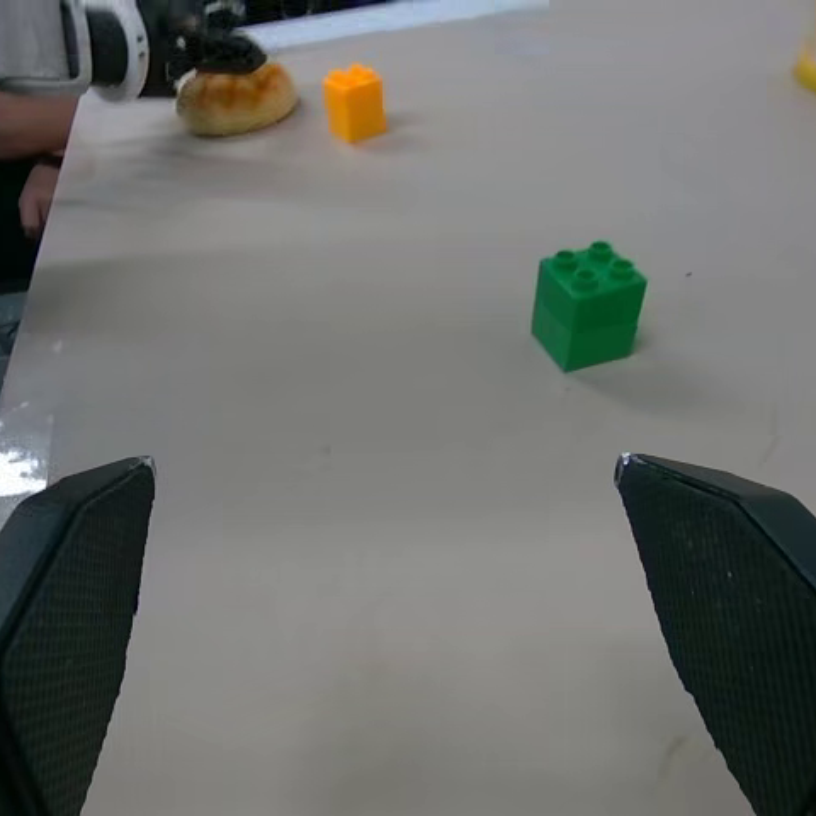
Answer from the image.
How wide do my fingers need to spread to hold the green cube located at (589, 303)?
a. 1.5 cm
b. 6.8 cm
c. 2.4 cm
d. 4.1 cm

d. 4.1 cm

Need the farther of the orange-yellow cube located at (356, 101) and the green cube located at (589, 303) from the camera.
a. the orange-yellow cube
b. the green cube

a. the orange-yellow cube

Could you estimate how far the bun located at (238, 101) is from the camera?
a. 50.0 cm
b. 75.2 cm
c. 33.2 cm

a. 50.0 cm

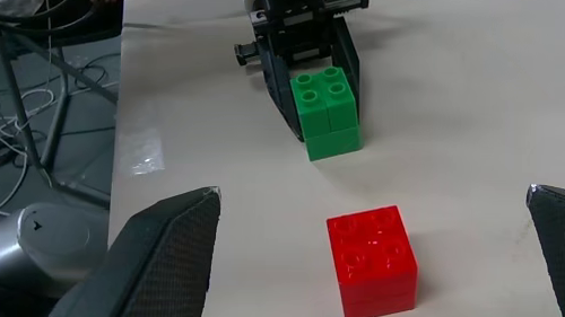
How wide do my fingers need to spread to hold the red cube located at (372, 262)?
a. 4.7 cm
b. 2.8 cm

b. 2.8 cm

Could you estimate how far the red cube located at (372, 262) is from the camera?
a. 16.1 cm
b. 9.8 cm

a. 16.1 cm

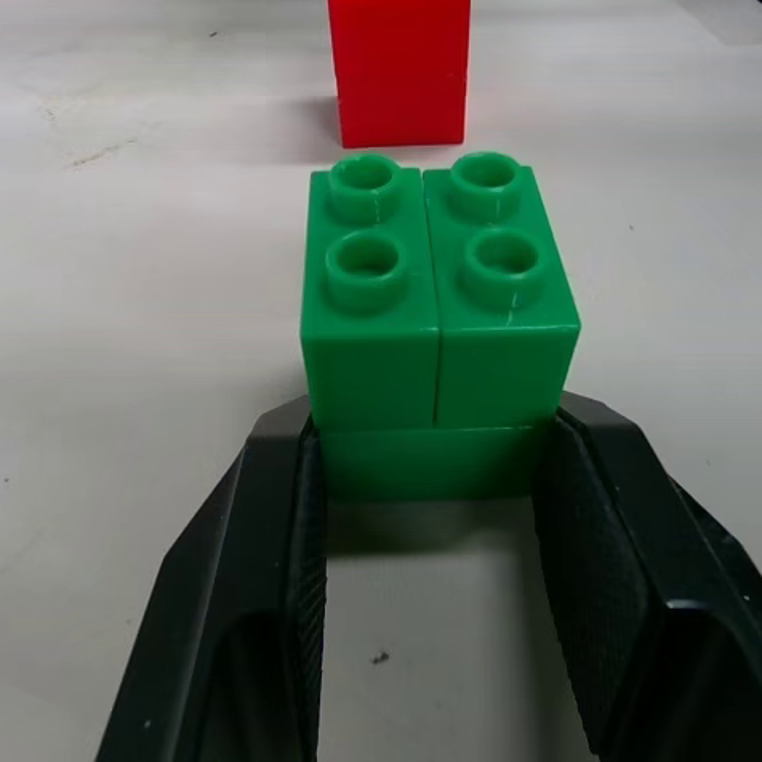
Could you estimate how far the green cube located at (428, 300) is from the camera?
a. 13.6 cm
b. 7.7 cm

b. 7.7 cm

